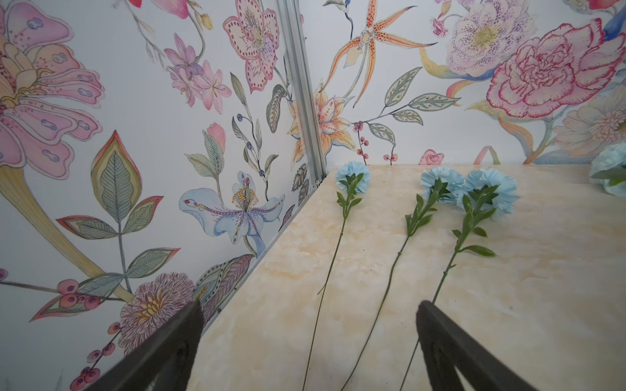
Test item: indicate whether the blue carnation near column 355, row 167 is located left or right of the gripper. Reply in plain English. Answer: I'm going with right.
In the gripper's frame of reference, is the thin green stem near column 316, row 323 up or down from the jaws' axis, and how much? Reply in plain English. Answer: Shift 14.2 centimetres down.
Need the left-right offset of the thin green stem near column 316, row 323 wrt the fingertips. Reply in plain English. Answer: Estimate: 0.7 centimetres to the right.
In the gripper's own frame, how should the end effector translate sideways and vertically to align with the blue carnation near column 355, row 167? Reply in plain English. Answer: Move 9.2 centimetres to the right and 7.3 centimetres down.
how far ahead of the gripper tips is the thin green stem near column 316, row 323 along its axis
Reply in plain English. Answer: Something like 9.1 centimetres.
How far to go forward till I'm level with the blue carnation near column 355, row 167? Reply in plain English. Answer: 35.2 centimetres along the approach axis.
